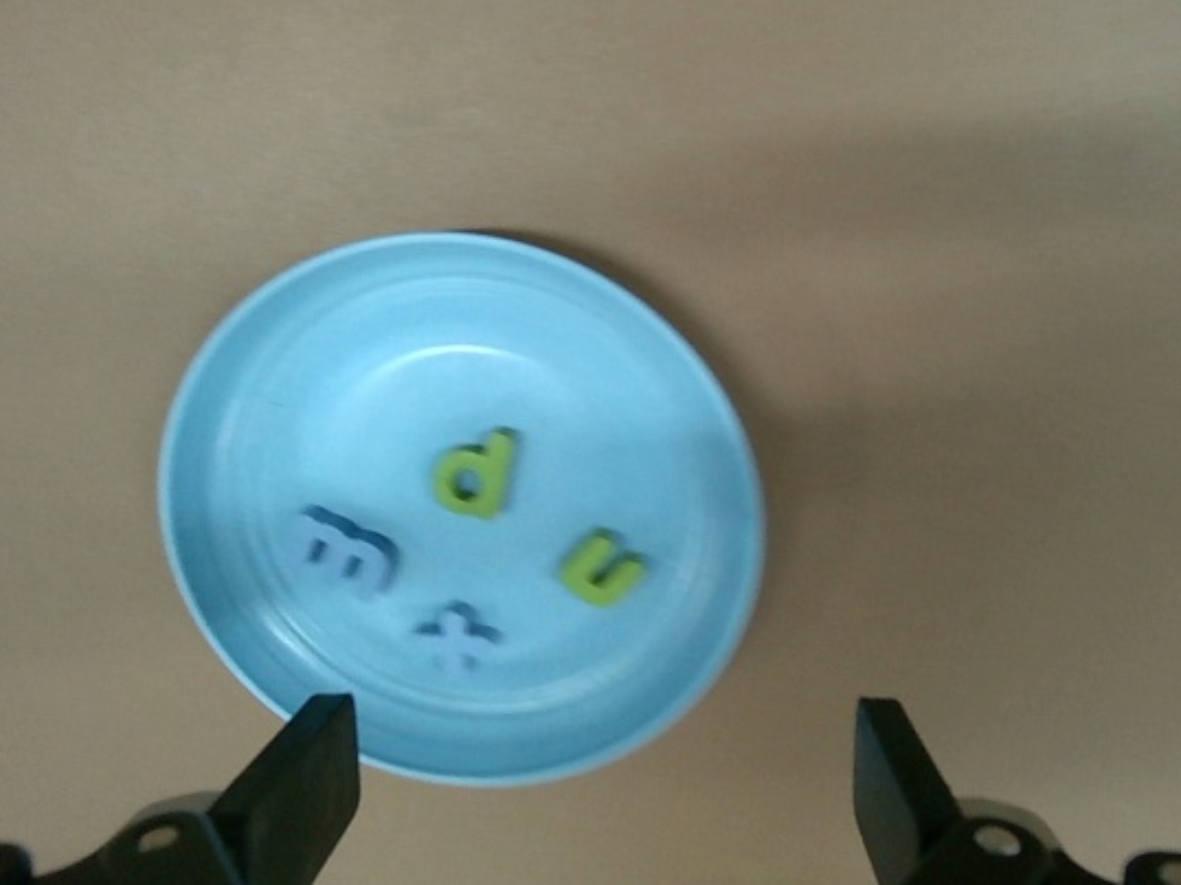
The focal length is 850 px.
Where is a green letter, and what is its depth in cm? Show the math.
Location: (473, 475)
Opposite edges: (440, 461), (508, 477)
Size in pixels = √((508 − 440)² + (477 − 461)²) = 70 px
True size ≈ 2.4 cm
Distance from the camera = focal length × true size ÷ size in pixels = 850 × 2.4 ÷ 70 = 29.1 cm
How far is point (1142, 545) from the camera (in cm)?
31.0
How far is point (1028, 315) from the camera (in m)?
0.285
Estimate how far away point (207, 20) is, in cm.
26.0
